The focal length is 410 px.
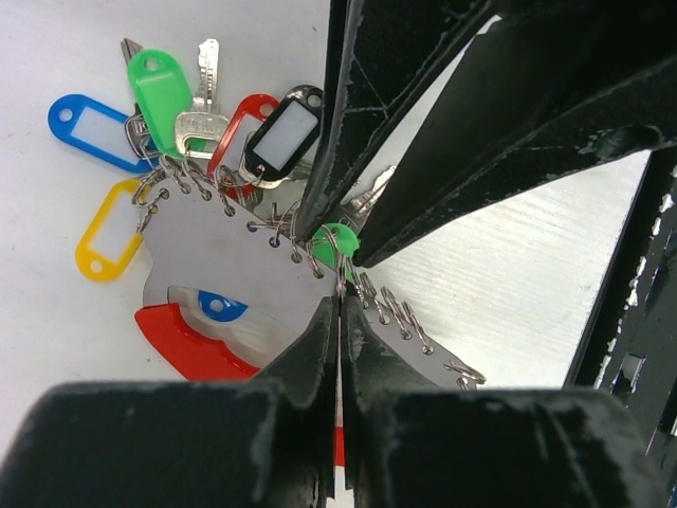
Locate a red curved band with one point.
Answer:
[181,343]

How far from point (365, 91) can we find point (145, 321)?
0.483 feet

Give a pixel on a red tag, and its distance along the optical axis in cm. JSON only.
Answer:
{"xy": [241, 131], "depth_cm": 17.5}

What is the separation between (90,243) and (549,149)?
7.25 inches

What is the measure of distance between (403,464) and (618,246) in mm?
216

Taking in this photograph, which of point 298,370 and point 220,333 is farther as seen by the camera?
point 220,333

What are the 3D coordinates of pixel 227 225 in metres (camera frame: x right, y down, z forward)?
(-0.044, -0.010, 0.156)

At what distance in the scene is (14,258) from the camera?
0.178 meters

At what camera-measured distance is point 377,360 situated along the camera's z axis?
0.293 feet

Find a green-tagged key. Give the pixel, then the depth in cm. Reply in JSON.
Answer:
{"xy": [160, 89], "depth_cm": 17.6}

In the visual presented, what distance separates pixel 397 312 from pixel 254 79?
119 mm

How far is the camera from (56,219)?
0.587 ft

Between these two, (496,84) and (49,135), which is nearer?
(496,84)

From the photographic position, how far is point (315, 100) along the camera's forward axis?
0.177 meters

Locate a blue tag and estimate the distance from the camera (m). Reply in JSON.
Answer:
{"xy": [93, 129], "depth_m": 0.178}

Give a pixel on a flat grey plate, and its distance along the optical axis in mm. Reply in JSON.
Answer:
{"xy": [227, 266], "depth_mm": 159}

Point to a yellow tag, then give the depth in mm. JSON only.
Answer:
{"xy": [107, 227], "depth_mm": 180}

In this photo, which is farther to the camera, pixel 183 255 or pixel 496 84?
pixel 183 255

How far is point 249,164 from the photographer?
0.171 meters

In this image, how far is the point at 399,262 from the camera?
0.192 metres

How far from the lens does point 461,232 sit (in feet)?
0.636

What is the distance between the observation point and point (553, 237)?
0.198 meters

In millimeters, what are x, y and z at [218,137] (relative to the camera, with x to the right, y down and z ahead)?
(-55, -51, 179)
